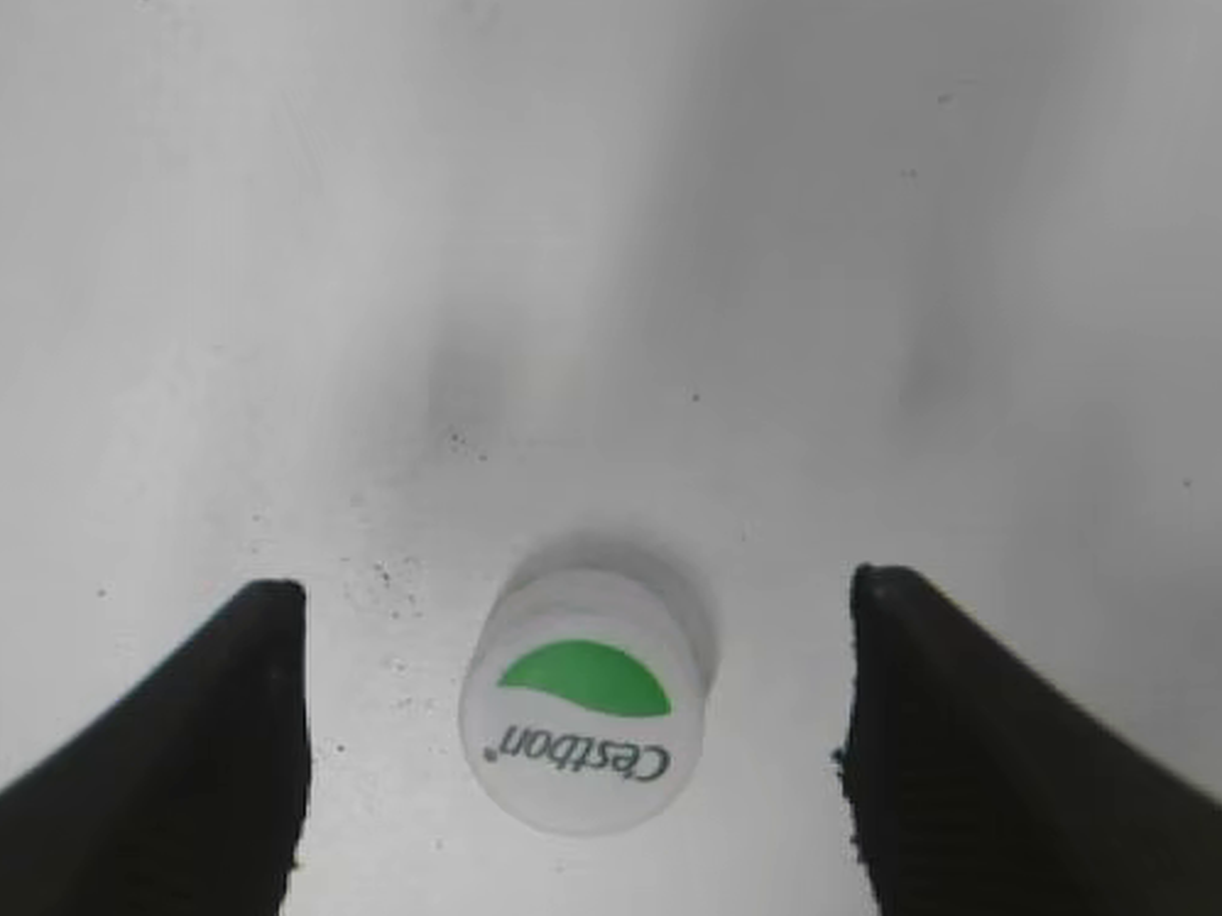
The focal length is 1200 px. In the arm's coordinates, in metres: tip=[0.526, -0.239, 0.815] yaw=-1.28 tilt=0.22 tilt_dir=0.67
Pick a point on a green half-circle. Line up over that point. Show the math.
Green half-circle: at (603, 682)
Where the gripper would land: (596, 557)
Gap right in the image ≈ 0.001 m
Gap up in the image ≈ -0.013 m
Image right, in the arm's axes = (cos(yaw), sin(yaw)) = (cos(-1.28), sin(-1.28)) = (0.287, -0.958)
Image up, in the arm's axes = (-sin(yaw), cos(yaw)) = (0.958, 0.287)
Move = gap right × image right + gap up × image up = 0.001 × (0.287, -0.958) + (-0.013) × (0.958, 0.287) = (-0.012, -0.005) m
Goal = tip + move = (0.526, -0.239) + (-0.012, -0.005) = (0.514, -0.244) m
Distance to move = √((-0.012)² + (-0.005)²) = 0.013 m
Lined up to begin with (within 0.02 m)? 0.013 < 0.02, so yes
